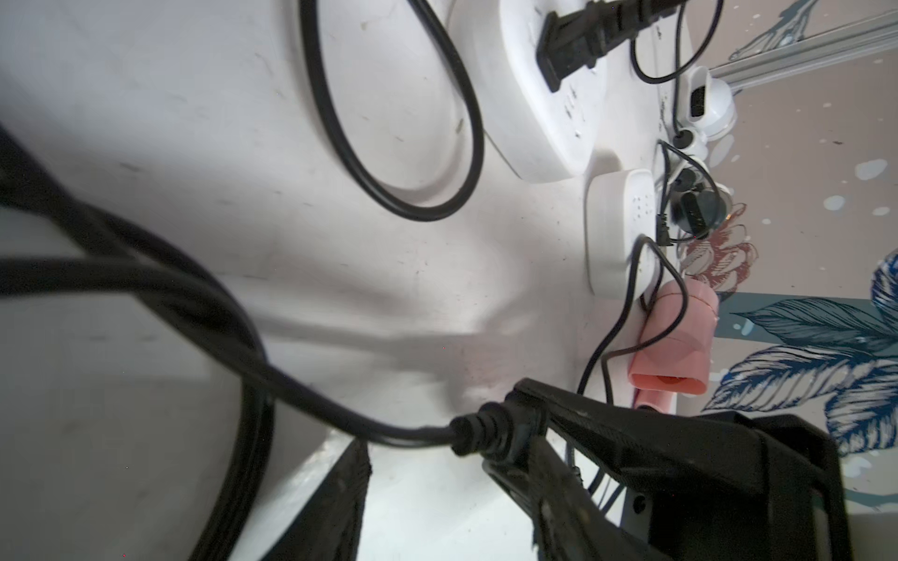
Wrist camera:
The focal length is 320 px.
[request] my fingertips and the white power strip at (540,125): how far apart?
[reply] 12.6 centimetres
